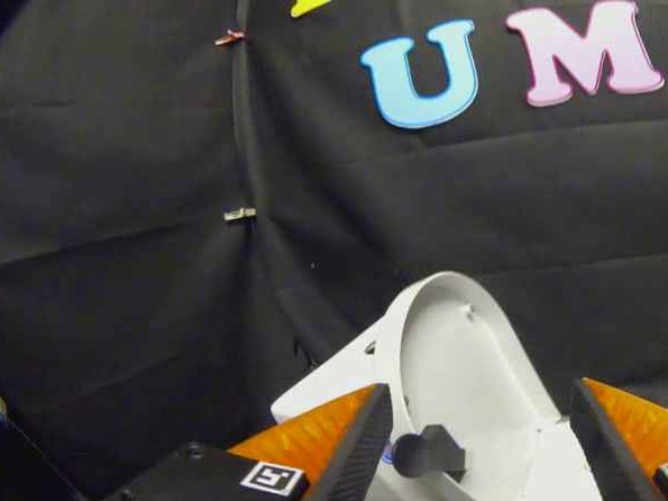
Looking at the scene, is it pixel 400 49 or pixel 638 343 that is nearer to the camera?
pixel 638 343

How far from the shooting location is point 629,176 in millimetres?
608

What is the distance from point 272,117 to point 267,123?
0.028 metres

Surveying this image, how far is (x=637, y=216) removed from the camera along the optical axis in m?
0.616

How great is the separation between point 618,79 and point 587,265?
21.24 inches

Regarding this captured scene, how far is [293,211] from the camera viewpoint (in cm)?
116.4

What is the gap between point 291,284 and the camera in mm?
1238

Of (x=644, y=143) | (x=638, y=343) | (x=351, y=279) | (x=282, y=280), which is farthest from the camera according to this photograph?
(x=282, y=280)

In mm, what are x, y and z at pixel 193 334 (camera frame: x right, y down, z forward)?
(-478, 294, 1109)

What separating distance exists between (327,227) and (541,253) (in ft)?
2.006

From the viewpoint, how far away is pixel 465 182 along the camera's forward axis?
2.747 ft

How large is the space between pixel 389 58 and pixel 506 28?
341 mm

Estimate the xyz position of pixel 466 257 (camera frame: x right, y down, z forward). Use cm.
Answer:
(32.9, 2.2, 87.8)

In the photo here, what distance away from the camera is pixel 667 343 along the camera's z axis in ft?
2.055

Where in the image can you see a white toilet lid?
[456, 360]

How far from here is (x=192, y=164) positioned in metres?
1.140

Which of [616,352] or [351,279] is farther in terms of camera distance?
[351,279]

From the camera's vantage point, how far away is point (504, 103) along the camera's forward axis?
2.450 feet
